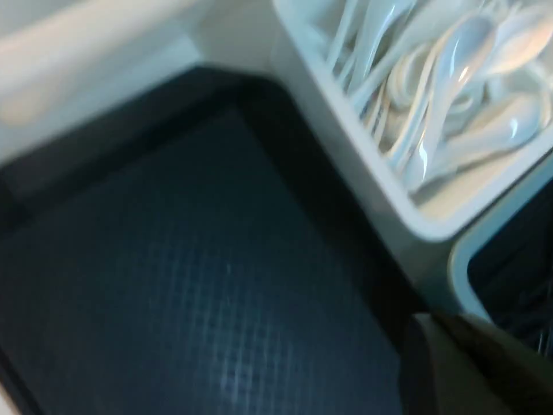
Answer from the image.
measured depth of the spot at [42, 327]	35.5 cm.
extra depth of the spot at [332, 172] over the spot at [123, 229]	6.1 cm.
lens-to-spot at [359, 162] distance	38.4 cm.
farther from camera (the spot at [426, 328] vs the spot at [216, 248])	The spot at [216, 248].
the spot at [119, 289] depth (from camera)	37.8 cm.
